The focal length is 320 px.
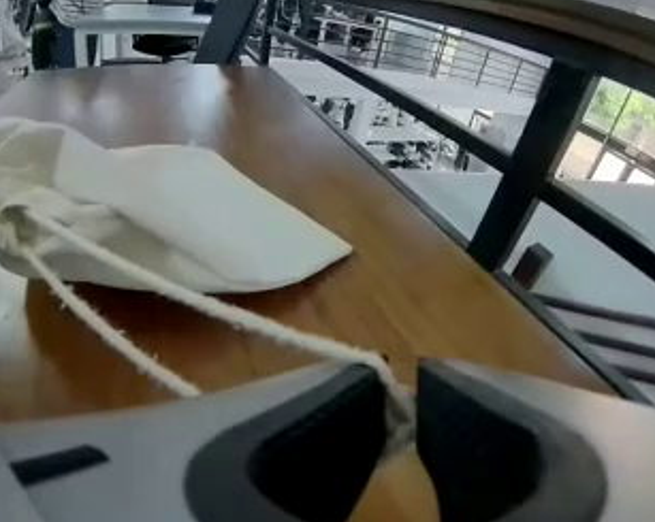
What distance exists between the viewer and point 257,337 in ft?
0.717

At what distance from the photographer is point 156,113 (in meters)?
0.468

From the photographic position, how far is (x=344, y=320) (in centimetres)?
23.5

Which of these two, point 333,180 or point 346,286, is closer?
point 346,286

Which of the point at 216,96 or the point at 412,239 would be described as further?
the point at 216,96

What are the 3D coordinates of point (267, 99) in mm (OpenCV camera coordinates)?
(-128, -312, 591)

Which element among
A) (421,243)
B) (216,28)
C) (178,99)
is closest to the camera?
(421,243)

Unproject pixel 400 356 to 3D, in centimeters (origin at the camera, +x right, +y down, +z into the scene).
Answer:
(4.7, 6.6, 21.5)

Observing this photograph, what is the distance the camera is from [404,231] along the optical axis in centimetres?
32.3

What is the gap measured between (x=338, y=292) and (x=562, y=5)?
38.4 centimetres

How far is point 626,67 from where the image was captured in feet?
0.629

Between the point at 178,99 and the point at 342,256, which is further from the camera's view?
the point at 178,99

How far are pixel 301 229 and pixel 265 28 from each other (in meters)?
1.364

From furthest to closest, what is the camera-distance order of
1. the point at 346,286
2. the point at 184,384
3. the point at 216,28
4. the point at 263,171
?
the point at 216,28, the point at 263,171, the point at 346,286, the point at 184,384

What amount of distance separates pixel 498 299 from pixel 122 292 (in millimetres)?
297

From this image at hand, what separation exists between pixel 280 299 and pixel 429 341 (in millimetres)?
113

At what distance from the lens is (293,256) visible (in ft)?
0.857

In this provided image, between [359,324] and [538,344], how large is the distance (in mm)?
145

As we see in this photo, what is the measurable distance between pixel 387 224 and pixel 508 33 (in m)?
0.298

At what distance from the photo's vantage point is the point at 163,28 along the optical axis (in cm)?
132.0

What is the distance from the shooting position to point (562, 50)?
248mm

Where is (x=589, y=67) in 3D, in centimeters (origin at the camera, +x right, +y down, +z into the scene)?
(27.6, -20.3, 22.9)

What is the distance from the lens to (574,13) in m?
0.209
